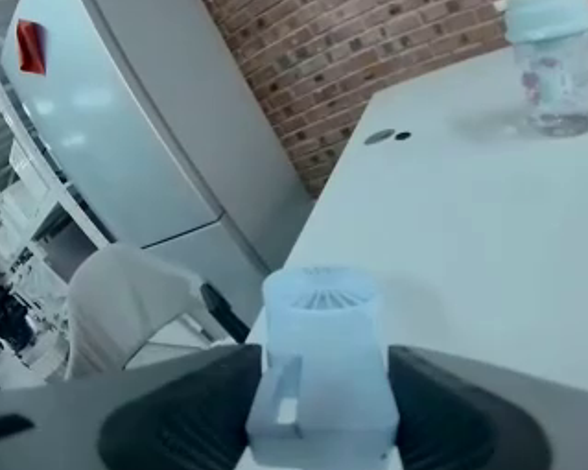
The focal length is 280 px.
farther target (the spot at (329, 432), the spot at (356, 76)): spot at (356, 76)
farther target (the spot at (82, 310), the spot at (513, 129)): spot at (82, 310)
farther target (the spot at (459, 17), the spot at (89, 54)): spot at (459, 17)
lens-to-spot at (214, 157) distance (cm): 81
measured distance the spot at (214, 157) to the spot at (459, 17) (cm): 97
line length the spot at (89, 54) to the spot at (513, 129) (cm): 90
